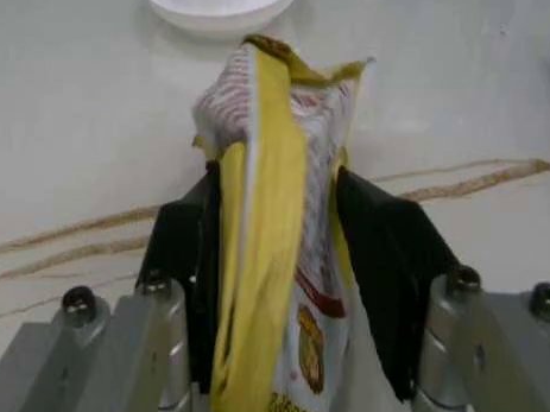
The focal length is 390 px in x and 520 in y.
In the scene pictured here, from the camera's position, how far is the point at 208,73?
0.664ft

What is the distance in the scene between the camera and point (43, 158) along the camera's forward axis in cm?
16.1

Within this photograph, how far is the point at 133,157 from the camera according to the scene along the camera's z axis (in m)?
0.163

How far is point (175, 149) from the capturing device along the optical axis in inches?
6.57

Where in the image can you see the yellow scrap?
(267, 122)

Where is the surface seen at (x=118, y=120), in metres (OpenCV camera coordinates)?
(-0.074, -0.030, 0.177)

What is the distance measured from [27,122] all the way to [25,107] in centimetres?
1.1

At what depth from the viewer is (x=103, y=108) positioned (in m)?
0.182

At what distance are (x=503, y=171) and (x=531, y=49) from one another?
9.4cm

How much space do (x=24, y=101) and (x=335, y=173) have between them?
15.7 centimetres

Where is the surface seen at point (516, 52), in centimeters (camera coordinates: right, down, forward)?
(13.3, -6.4, 22.3)

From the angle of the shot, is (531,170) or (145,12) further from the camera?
(145,12)

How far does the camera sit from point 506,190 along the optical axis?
0.526 feet

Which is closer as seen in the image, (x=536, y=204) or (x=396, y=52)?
(x=536, y=204)

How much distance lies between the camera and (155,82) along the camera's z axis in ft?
0.643

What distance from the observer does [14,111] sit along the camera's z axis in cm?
17.9

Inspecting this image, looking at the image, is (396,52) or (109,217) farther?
(396,52)

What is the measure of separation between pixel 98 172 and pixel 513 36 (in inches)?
9.25
